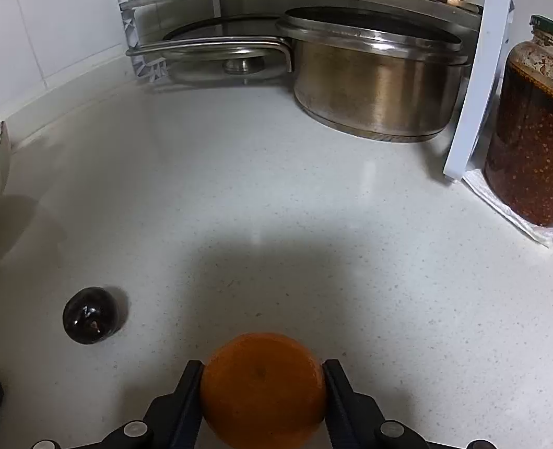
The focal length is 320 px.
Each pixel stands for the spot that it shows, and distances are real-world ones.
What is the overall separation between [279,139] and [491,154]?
171 mm

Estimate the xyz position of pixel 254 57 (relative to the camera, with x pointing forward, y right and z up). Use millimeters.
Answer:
(378, -26, 219)

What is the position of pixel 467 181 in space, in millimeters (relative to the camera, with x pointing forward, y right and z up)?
(213, 144, 38)

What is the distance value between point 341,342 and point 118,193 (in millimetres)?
183

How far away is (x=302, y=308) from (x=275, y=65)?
14.37 inches

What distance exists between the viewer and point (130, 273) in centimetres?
16.3

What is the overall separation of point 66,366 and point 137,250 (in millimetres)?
78

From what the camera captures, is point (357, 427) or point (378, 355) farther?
point (378, 355)

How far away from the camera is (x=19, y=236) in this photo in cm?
19.3

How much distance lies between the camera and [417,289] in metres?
0.15

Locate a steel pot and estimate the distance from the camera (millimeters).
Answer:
(373, 79), 217 millimeters

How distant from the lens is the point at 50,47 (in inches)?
11.96

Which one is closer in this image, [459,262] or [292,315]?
[292,315]

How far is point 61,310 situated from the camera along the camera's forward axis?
0.481 feet

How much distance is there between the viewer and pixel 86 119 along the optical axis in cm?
33.5

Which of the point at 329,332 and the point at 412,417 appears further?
the point at 329,332

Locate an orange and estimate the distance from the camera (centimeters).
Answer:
(265,392), 8.8 centimeters

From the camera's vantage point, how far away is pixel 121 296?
0.15 metres

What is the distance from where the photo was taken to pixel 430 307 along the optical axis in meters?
0.14
